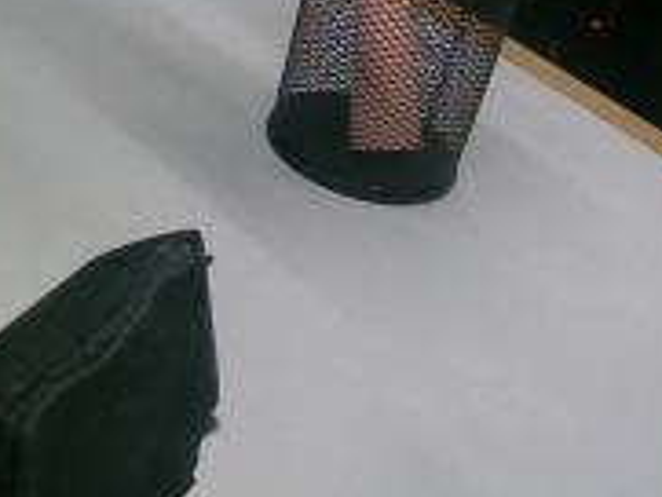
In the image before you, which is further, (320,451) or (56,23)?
(56,23)

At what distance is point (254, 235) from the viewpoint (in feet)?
0.921

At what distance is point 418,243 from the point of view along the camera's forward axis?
30.1 centimetres

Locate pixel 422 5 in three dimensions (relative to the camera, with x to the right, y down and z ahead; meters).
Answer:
(0.032, -0.084, 0.271)

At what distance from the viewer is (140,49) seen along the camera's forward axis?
0.370 metres

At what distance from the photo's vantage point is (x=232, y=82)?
368 millimetres

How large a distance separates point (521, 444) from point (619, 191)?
19.8 cm

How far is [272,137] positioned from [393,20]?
78 millimetres

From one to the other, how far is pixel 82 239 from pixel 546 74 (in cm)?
37.7

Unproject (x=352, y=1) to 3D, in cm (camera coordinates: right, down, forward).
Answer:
(0.8, -8.7, 28.0)

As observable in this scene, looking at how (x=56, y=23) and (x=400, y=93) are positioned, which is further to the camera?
(x=56, y=23)

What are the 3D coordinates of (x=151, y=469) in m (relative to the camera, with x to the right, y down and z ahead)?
(-0.016, 0.021, 0.081)

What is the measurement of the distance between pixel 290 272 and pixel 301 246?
1.5 cm

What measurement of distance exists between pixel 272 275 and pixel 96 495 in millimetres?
194

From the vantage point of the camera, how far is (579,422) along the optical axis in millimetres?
242

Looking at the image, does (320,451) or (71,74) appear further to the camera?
(71,74)

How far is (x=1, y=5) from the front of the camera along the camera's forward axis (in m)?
0.368

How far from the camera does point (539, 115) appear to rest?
0.437 m

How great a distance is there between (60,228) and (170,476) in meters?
0.189

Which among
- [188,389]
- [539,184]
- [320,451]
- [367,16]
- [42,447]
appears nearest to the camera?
[42,447]

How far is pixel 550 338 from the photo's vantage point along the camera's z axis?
27.3 centimetres

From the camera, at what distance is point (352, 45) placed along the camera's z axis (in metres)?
0.287

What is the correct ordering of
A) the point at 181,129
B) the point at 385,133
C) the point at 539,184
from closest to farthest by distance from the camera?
the point at 385,133 → the point at 181,129 → the point at 539,184
